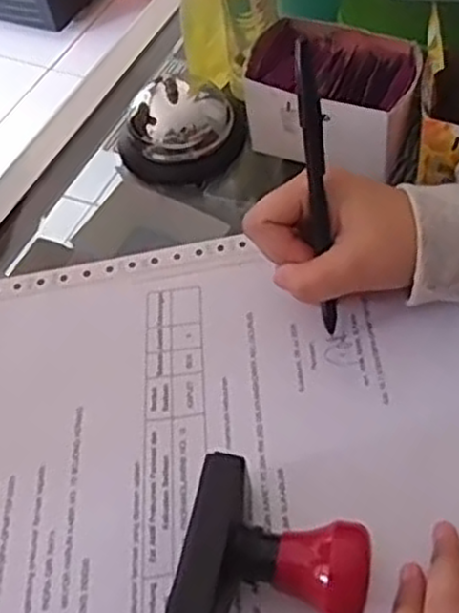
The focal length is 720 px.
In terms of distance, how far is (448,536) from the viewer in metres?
0.32

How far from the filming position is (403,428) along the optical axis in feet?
1.18

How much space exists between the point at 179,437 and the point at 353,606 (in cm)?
10.9

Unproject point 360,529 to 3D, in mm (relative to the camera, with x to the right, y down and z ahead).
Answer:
(54, 87, 317)

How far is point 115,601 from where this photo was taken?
13.41 inches

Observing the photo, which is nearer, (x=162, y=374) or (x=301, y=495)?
(x=301, y=495)

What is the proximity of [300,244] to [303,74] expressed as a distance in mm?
86

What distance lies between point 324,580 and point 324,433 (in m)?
0.07

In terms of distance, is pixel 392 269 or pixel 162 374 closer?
pixel 392 269

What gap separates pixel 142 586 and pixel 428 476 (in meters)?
0.13

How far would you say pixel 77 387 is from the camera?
0.39m

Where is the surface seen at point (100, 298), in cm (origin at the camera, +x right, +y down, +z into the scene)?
(-6.9, -0.7, 41.5)

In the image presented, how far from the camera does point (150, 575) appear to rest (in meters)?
0.34

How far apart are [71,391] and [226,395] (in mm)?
78

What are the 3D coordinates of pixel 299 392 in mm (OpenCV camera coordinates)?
(36, 40, 375)

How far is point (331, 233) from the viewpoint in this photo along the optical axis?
0.35m

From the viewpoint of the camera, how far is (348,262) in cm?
34.8

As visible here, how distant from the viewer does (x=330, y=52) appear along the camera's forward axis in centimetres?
43.2

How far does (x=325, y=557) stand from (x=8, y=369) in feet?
0.61

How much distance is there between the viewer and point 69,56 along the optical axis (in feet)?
6.80
